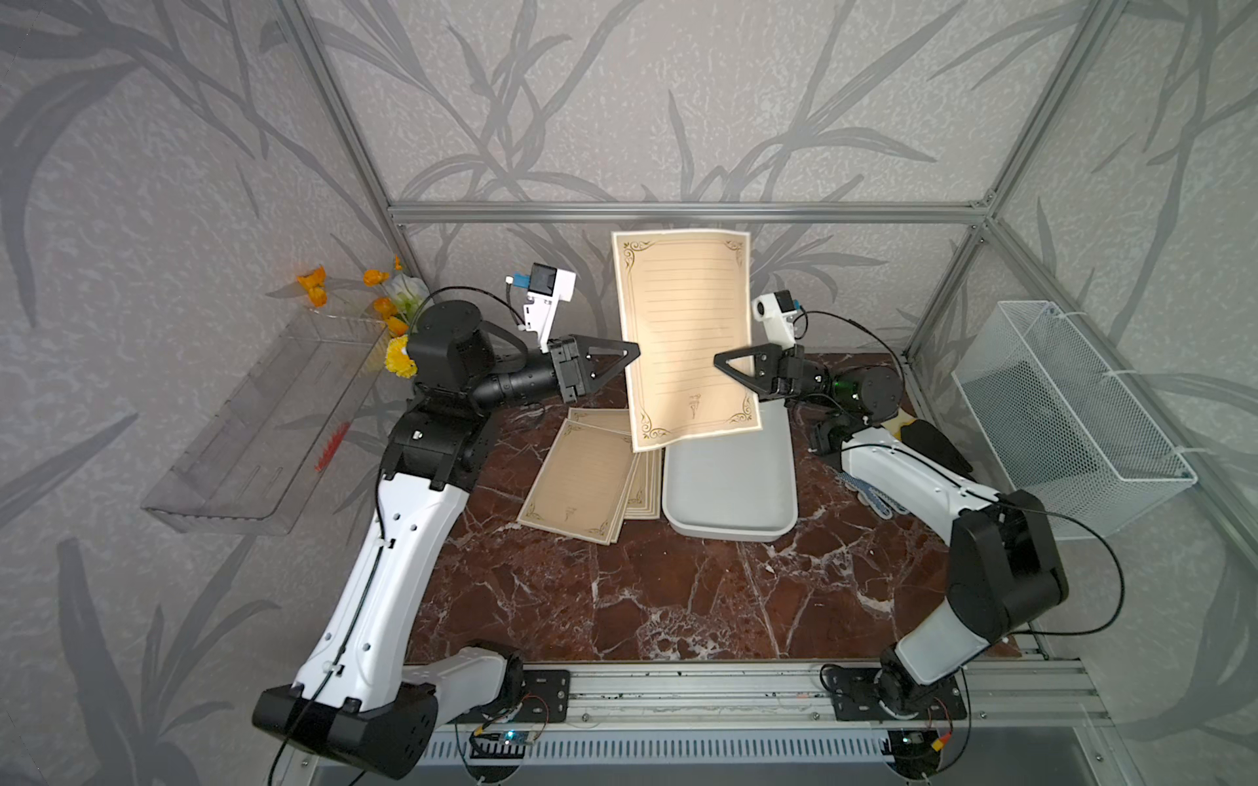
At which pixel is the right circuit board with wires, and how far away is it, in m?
(915, 754), 0.726 m
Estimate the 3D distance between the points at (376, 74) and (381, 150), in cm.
12.4
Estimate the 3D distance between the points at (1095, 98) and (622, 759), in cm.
123.5
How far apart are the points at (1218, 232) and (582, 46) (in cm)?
89.8
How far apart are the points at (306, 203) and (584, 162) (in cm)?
46.5
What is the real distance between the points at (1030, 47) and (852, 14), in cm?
30.3
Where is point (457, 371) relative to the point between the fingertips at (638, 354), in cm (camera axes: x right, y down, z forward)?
-16.0, 2.5, -11.3
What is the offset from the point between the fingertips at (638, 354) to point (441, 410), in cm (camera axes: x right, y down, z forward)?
-19.2, 6.2, -7.3
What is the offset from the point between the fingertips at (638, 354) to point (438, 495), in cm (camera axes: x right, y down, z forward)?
-16.9, 13.5, -12.8
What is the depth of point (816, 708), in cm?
74.3
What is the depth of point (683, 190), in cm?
95.4
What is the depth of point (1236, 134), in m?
0.574
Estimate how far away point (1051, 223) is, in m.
0.842
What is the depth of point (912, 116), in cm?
85.1
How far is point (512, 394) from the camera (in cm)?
50.0
